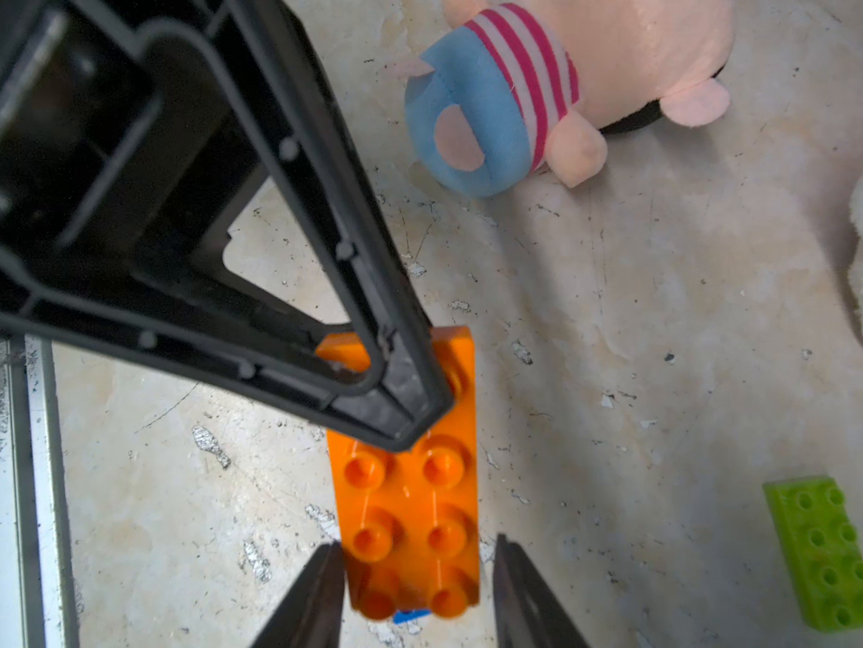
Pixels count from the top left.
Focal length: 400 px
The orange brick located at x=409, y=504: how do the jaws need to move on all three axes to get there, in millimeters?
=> right 1mm, up 27mm, back 6mm
